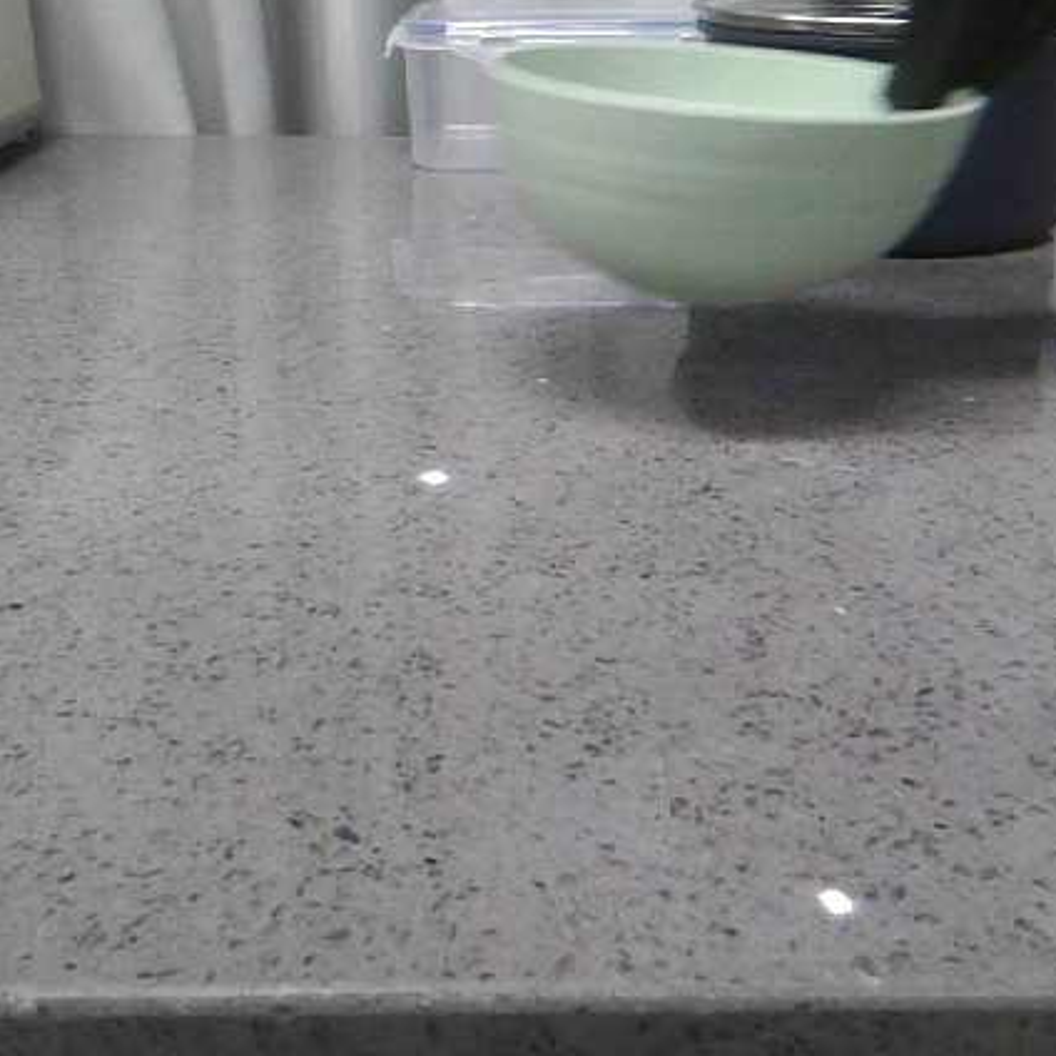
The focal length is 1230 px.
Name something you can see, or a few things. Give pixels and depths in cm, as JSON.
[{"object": "green bowl", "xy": [755, 175], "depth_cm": 28.4}, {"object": "blue saucepan", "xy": [1022, 180], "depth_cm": 49.1}, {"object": "clear plastic food container", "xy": [442, 46], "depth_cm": 61.6}]
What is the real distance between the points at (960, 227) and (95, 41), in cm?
51.0
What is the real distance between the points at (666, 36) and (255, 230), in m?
0.30
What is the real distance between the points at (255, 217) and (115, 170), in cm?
8.8
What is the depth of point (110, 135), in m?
0.75
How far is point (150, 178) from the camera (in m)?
0.76
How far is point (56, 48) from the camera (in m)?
0.73
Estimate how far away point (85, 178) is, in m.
0.76
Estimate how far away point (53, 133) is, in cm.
74.8
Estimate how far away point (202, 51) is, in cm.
80.0
